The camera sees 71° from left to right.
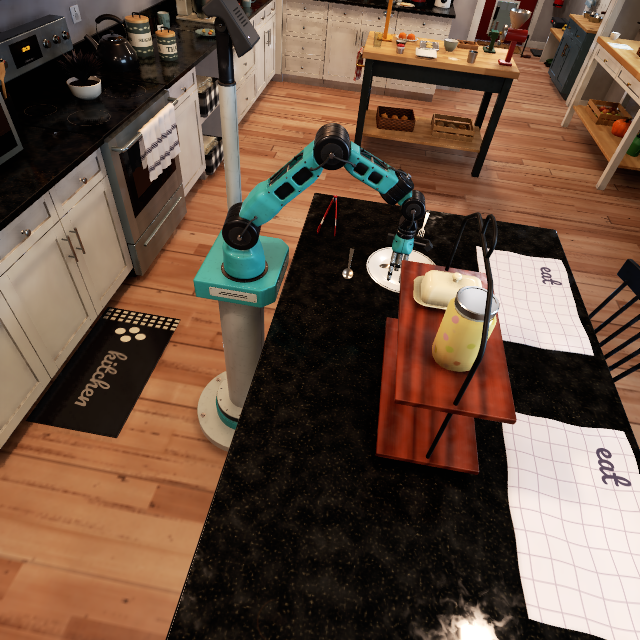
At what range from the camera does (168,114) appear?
101.59 inches

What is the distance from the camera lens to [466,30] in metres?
5.31

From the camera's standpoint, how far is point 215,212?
3.40 meters

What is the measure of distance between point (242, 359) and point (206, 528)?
905 millimetres

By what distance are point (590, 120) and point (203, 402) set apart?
4.96m

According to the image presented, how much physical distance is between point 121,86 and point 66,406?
1834 mm

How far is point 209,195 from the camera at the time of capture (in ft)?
11.67

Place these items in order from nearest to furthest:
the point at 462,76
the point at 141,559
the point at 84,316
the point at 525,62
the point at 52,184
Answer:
the point at 141,559 < the point at 52,184 < the point at 84,316 < the point at 462,76 < the point at 525,62

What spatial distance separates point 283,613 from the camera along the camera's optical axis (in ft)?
2.78

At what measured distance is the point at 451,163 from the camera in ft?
14.11

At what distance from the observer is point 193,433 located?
2.10 m

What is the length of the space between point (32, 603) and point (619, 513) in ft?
6.18

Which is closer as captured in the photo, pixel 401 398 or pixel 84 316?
pixel 401 398

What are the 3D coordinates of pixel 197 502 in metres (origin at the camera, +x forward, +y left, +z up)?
(1.876, 0.514, -0.766)

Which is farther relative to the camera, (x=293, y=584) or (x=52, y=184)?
(x=52, y=184)

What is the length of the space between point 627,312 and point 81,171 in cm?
333.2

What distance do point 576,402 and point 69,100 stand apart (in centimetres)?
275.7

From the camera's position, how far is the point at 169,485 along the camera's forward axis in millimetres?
1917

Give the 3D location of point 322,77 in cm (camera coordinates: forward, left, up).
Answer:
(534.2, -3.0, 289.9)

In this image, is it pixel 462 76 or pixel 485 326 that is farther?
pixel 462 76

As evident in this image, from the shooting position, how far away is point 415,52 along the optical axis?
3.64 meters

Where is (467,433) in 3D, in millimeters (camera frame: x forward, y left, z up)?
(1097, -362, -279)

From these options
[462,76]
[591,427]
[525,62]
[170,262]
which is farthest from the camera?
[525,62]
